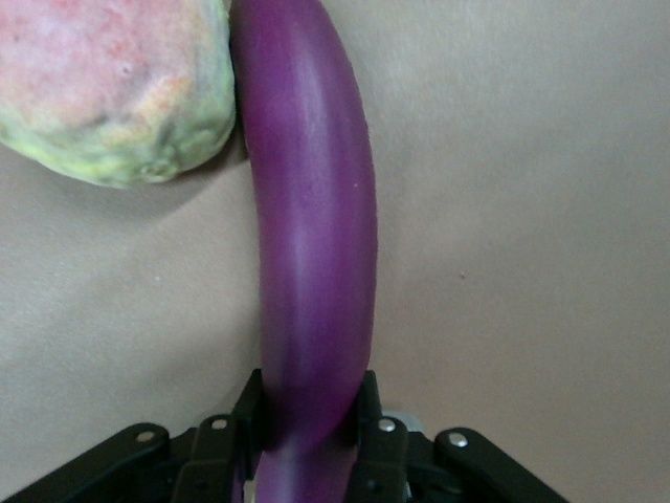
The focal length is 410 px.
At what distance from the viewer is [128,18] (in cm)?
9.2

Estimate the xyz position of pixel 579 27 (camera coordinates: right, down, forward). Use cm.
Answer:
(9.3, -8.8, 15.5)

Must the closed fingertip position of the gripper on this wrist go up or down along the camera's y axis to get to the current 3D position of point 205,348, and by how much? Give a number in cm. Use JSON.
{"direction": "up", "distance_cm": 2.6}

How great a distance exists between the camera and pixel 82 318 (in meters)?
0.153

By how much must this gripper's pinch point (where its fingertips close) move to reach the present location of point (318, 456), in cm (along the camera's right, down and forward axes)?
(0.4, 0.2, -3.4)

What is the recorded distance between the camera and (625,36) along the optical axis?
157 mm

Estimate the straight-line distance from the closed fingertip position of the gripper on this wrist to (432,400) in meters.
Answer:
0.049

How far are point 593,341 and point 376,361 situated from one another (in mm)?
92

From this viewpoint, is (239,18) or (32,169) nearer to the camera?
(239,18)

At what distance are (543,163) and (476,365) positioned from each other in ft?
0.279

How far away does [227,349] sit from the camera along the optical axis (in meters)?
0.158

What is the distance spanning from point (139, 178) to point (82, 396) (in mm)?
95

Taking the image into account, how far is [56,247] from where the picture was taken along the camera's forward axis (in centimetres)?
15.0

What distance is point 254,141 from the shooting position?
0.118 meters

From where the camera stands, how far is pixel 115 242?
15.2 cm

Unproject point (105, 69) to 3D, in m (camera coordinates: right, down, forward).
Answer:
(-0.054, -0.043, 0.092)

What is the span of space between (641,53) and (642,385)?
0.136 metres

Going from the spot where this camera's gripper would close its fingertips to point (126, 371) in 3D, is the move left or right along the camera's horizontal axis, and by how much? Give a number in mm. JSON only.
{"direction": "left", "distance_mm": 72}

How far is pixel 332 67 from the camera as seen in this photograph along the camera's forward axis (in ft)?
0.372

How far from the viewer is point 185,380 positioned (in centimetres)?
15.8

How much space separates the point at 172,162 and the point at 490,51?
0.406 ft

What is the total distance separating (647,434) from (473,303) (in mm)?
99

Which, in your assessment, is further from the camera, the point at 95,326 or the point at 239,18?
the point at 95,326

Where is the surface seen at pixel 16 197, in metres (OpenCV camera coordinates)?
(-0.118, -0.021, 0.148)
